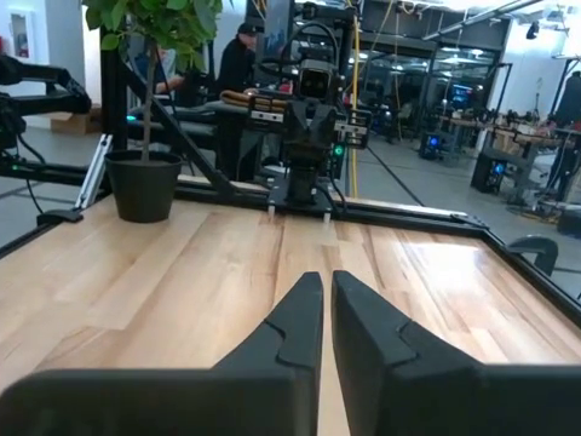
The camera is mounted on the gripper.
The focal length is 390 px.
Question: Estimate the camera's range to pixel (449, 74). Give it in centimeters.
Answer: About 549.9cm.

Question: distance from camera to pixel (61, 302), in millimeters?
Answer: About 407mm.

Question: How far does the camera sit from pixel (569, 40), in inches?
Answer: About 192.7in.

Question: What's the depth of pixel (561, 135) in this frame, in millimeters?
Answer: About 4419mm.

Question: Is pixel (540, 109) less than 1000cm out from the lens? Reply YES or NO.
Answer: YES.

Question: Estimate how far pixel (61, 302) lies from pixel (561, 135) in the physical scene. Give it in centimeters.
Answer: About 530.7cm.

